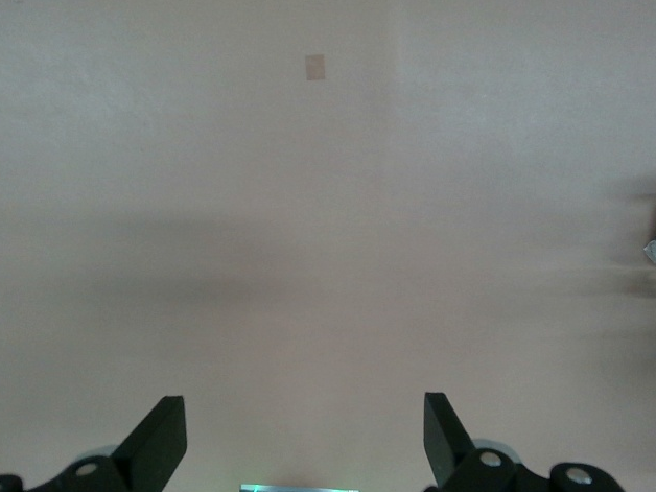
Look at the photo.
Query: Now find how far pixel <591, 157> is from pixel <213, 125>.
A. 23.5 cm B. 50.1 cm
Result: B
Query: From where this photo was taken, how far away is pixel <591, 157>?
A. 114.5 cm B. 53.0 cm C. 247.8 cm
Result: B
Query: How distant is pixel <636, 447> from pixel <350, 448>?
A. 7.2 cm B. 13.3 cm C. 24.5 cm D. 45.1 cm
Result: D
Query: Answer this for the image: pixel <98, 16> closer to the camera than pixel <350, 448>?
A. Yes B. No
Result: A
